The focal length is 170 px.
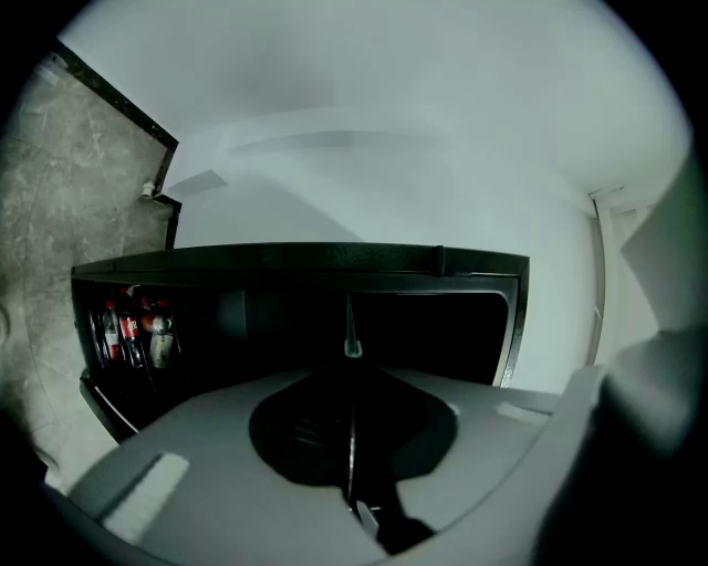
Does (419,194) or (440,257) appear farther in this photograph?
(419,194)

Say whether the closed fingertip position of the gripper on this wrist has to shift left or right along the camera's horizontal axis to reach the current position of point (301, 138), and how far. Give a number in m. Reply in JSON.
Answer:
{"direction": "left", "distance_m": 0.199}

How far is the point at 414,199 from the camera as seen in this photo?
534 mm

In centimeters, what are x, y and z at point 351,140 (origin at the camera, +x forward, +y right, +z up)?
(50.9, -0.4, 51.9)

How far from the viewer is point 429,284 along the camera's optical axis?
0.121m

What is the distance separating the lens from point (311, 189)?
0.535 m

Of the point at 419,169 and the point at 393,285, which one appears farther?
the point at 419,169

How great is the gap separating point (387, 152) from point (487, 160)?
0.458 m

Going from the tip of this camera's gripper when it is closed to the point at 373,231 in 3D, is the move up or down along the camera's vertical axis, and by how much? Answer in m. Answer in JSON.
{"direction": "up", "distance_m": 0.221}

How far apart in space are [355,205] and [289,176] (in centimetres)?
27.0

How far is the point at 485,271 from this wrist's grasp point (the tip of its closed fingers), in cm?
12.7

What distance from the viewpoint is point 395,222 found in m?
0.543

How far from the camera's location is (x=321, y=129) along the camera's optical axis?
1.620 ft

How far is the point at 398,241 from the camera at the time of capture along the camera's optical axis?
1.801 feet

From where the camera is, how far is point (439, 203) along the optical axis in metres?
0.534

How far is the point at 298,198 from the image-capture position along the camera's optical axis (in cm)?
53.8

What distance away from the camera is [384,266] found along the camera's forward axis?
0.119 metres

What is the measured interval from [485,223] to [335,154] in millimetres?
629

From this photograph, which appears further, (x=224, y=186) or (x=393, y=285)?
(x=224, y=186)

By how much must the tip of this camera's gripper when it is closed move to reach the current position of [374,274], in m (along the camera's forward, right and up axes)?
(0.008, 0.008, 0.058)

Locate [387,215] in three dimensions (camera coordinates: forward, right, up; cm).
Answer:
(54.2, 12.1, 22.7)

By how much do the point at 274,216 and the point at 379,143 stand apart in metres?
0.472

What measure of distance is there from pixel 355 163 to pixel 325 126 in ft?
0.655

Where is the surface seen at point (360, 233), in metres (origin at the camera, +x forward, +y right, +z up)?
(0.545, 0.026, 0.159)

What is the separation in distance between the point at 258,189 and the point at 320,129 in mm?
326
